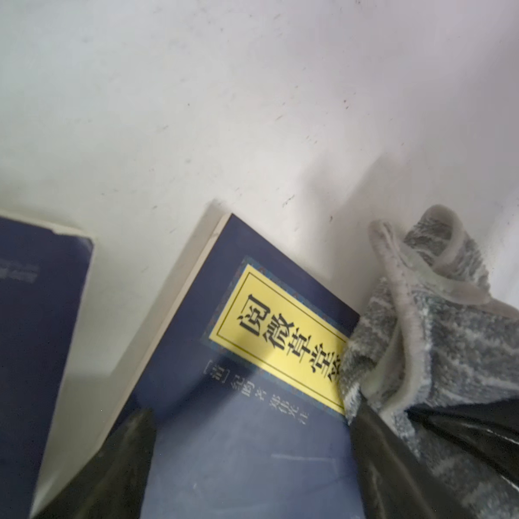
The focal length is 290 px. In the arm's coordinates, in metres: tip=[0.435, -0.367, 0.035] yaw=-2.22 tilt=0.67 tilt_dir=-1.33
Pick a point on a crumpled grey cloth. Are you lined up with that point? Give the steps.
Crumpled grey cloth: pixel (451, 337)
Going straight down, the gripper lands at: (228, 390)
Error right in the picture ≈ 0.092 m
Error up in the picture ≈ 0.018 m
Picture right, in the arm's axes = (cos(yaw), sin(yaw)) = (cos(-2.22), sin(-2.22)) = (-0.605, -0.797)
Picture up, in the arm's axes = (-sin(yaw), cos(yaw)) = (0.797, -0.605)
Move = error right · picture right + error up · picture up = 0.092 · (-0.605, -0.797) + 0.018 · (0.797, -0.605) = (-0.041, -0.084) m
Goal = tip + move = (0.435, -0.367) + (-0.041, -0.084) = (0.394, -0.451) m
Length of the move = √((-0.041)² + (-0.084)²) = 0.093 m
Lined up (within 0.02 m)? 0.093 ≥ 0.02, so no
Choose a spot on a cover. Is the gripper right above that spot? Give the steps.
Cover: pixel (194, 369)
Going straight down, the gripper lands at: (228, 390)
Error right in the picture ≈ -0.013 m
Error up in the picture ≈ 0.010 m
Picture right, in the arm's axes = (cos(yaw), sin(yaw)) = (cos(-2.22), sin(-2.22)) = (-0.605, -0.797)
Picture up, in the arm's axes = (-sin(yaw), cos(yaw)) = (0.797, -0.605)
Move = error right · picture right + error up · picture up = -0.013 · (-0.605, -0.797) + 0.010 · (0.797, -0.605) = (0.016, 0.004) m
Goal = tip + move = (0.435, -0.367) + (0.016, 0.004) = (0.451, -0.363) m
Length of the move = √(0.016² + 0.004²) = 0.016 m
Lined up (within 0.02 m)? 0.016 < 0.02, so yes
